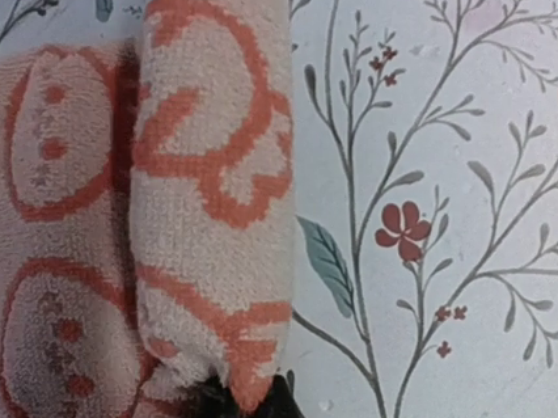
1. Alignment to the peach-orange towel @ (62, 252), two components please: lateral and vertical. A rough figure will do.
Left 47 mm and up 23 mm
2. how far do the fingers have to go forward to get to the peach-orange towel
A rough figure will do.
23 mm
